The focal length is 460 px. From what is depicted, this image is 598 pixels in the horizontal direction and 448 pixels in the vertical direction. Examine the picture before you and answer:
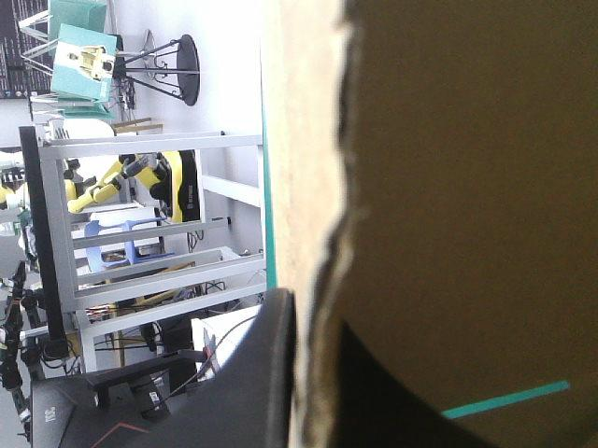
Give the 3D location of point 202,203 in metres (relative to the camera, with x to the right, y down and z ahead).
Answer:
(-0.685, 0.015, 3.390)

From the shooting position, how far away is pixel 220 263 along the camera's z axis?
7.695 ft

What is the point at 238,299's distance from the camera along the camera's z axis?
2440mm

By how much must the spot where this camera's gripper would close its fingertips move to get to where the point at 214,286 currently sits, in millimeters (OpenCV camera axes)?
(-440, 429, 2375)

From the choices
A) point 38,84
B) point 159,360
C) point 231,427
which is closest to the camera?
point 231,427

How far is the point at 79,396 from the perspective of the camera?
5.064 ft

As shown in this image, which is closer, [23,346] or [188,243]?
[23,346]

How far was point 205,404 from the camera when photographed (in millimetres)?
69

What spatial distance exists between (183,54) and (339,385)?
3.631 meters

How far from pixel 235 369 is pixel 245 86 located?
8.749 ft

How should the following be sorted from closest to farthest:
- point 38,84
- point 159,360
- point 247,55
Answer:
1. point 159,360
2. point 247,55
3. point 38,84

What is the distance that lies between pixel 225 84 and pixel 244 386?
9.623 feet

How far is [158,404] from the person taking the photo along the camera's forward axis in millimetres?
1494

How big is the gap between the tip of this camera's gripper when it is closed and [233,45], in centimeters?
277.4

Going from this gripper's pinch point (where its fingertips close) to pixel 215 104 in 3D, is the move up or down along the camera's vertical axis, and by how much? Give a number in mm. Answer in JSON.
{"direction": "up", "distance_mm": 677}

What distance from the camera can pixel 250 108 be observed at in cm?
260.7

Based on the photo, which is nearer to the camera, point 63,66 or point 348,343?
point 348,343

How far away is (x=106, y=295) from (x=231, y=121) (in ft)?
4.394

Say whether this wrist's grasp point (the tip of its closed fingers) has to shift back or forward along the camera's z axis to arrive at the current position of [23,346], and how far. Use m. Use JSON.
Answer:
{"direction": "forward", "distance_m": 1.792}

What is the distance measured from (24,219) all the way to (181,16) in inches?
79.21

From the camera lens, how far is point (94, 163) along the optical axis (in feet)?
11.720

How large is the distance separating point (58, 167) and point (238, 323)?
928 millimetres

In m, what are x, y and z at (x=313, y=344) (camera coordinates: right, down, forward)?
(0.003, 0.028, 0.089)

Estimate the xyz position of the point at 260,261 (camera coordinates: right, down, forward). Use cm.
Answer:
(-18.6, 32.0, 242.2)

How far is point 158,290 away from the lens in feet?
6.837

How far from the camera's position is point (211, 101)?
311.6 centimetres
